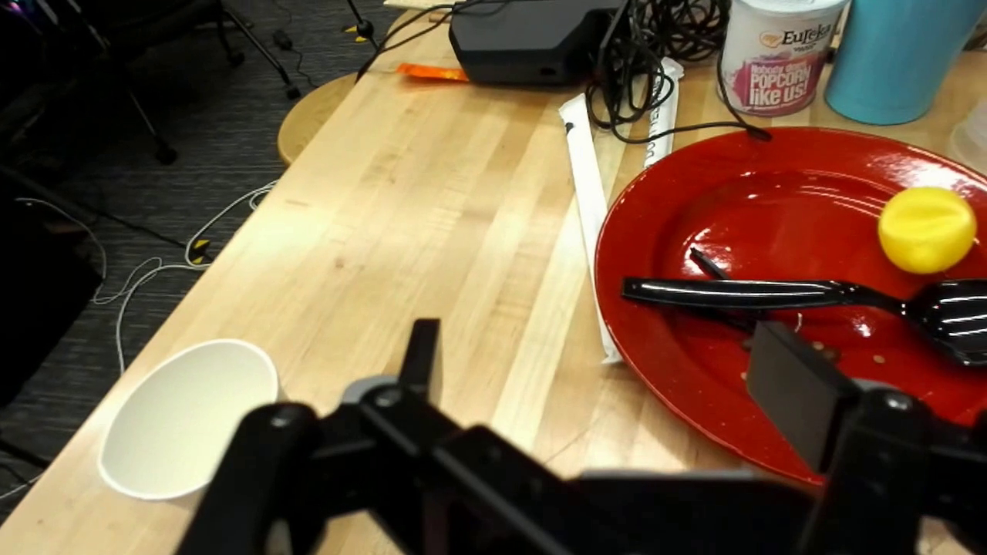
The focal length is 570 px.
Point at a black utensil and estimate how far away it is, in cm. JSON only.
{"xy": [772, 294], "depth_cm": 33.1}
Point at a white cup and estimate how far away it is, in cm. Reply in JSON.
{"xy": [188, 415], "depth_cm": 26.5}
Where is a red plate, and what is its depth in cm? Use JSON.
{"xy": [671, 200], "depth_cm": 40.5}
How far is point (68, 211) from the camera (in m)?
2.493
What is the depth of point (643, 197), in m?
0.403
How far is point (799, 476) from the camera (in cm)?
26.8
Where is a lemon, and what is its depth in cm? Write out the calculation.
Location: (924, 230)
Endpoints: (927, 186), (927, 274)
Apparent size = 274 - 186 = 88 px
True size ≈ 5.4 cm
Depth = focal length × true size / apparent size = 570 × 5.4 / 88 = 35.0 cm
